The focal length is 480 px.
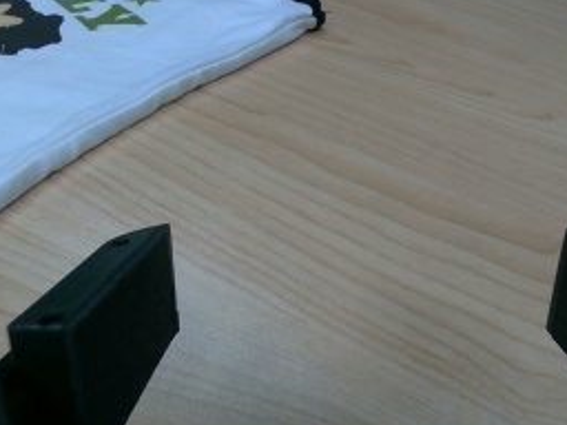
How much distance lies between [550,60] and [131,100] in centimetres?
25.4

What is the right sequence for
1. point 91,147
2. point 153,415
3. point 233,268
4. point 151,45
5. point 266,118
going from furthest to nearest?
point 151,45
point 266,118
point 91,147
point 233,268
point 153,415

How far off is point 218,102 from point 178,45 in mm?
48

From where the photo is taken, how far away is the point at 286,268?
0.15 m

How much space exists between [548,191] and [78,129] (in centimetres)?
18.8

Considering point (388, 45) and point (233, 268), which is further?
point (388, 45)

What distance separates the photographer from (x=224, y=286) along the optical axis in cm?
14.4

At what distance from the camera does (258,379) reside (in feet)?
0.41

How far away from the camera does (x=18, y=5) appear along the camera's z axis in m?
0.25

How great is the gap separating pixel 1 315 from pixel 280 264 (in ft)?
0.25

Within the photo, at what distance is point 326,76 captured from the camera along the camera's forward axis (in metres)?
0.24

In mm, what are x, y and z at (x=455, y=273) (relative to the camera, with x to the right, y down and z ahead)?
(58, 20, 158)

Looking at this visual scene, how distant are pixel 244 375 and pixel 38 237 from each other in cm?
7.7

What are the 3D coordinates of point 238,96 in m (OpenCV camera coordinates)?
(-0.020, -0.052, 0.219)

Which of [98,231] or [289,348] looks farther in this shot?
[98,231]

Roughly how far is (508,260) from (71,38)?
0.21m

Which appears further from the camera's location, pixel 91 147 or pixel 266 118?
pixel 266 118

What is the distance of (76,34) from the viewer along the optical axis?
0.24m

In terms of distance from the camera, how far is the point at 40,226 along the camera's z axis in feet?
0.50

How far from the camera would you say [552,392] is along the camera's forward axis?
12.9 cm

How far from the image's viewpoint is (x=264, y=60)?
24.6cm

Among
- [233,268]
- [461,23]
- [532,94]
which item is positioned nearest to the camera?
[233,268]

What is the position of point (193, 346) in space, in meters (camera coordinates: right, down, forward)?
(-0.024, 0.036, 0.129)
